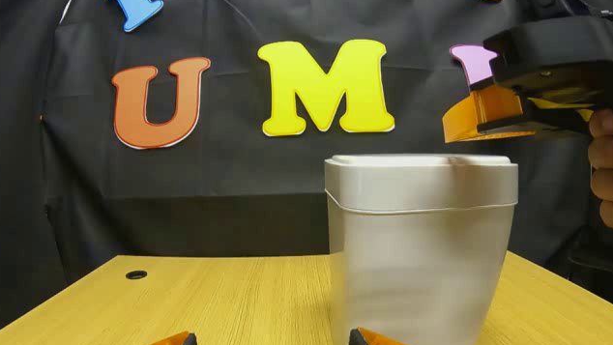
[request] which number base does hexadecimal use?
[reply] Base 16
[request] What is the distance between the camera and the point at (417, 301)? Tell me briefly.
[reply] 9.8 in from the camera.
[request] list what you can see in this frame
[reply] A pale bin-like container on a wooden table, colourful cut-out letters on a black backdrop, a black and orange gripper tool with a hand at the right, and orange fingertips at the bottom edge.
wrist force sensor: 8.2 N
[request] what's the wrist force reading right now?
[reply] 8.2 N
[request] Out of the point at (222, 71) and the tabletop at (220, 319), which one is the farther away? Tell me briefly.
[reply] The point at (222, 71) is further.
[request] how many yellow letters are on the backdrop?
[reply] There is one yellow letter.
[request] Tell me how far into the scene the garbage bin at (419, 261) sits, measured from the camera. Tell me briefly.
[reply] I'd say 9.7 in.
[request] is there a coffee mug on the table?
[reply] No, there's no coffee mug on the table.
